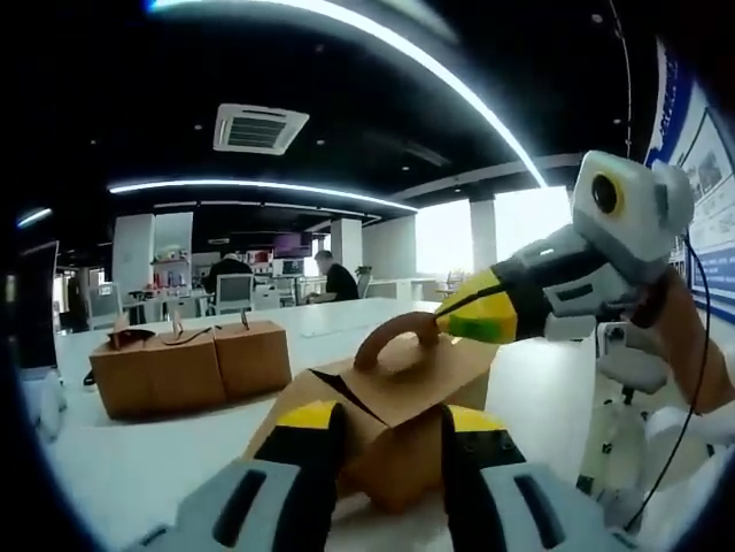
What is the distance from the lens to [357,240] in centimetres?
593.0

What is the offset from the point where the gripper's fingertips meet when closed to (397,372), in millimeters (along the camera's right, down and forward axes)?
(10, -4, 19)

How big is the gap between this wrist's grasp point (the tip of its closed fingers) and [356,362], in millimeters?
26

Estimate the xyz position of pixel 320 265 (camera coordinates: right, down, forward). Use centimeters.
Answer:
(-73.7, -35.3, 271.1)

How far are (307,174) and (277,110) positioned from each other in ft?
6.87

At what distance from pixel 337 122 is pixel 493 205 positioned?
338.4cm

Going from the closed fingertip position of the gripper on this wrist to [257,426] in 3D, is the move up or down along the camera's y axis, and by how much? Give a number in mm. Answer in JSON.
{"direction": "down", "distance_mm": 86}

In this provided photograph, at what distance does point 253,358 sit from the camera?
10.55 inches

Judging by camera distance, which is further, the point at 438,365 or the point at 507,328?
the point at 438,365

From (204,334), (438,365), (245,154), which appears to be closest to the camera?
(438,365)

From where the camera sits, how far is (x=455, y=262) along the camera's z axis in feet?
15.88

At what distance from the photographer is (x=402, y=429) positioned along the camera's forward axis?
0.11 metres

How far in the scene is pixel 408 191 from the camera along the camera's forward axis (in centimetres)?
469.0

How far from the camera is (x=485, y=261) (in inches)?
176.34

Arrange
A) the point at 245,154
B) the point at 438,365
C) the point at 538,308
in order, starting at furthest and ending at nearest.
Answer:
the point at 245,154 → the point at 438,365 → the point at 538,308

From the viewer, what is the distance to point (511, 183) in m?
3.84

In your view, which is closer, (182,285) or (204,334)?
(204,334)

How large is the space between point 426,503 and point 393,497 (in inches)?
1.43

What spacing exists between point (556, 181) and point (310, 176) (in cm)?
445.3

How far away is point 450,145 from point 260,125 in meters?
2.61

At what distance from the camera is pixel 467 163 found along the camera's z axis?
3.56 metres

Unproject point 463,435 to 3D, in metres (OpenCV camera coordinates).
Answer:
(0.031, 0.055, 0.081)

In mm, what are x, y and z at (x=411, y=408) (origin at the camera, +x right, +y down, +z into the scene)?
(14, 58, 115)

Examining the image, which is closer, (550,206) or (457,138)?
(457,138)

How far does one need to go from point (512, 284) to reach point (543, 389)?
0.22 metres

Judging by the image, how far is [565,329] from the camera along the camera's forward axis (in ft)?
0.35

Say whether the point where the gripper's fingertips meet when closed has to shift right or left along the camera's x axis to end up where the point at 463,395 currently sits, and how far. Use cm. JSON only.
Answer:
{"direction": "right", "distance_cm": 5.2}
